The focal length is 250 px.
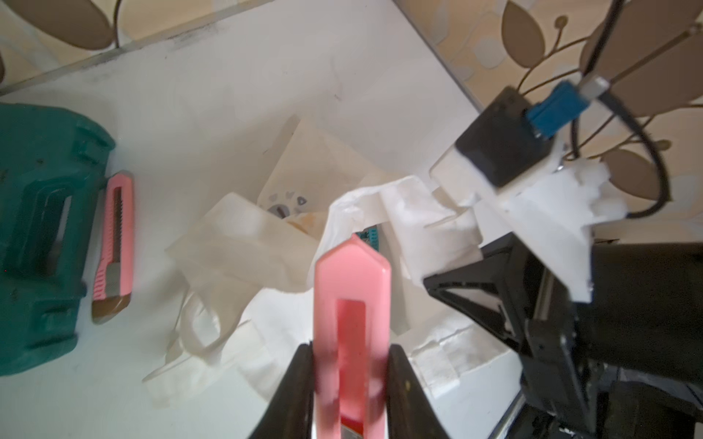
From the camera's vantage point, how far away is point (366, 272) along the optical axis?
81 mm

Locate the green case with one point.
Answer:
(38, 236)

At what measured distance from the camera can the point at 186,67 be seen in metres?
0.354

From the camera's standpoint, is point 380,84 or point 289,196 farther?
point 380,84

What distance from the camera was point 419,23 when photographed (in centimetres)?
54.3

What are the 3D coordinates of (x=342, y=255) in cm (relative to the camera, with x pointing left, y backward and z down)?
(0.3, -8.1, 1.2)

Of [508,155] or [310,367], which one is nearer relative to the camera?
[310,367]

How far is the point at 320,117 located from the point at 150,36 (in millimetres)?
268

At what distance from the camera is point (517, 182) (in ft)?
0.362

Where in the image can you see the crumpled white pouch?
(236, 243)

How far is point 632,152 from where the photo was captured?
394 millimetres

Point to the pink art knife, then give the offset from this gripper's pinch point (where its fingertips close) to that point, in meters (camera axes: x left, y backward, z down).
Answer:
(351,303), offset (0.000, 0.012, -0.023)

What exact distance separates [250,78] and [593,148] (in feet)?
1.932

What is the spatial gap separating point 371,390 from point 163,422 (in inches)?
12.15

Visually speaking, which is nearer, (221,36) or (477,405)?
(477,405)

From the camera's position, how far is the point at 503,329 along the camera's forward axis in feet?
0.511

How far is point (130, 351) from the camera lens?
26.5 centimetres

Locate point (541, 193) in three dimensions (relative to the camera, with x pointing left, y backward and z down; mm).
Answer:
(-89, -114, -11)

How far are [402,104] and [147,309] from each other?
0.450 m

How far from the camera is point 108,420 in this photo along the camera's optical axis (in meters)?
0.249
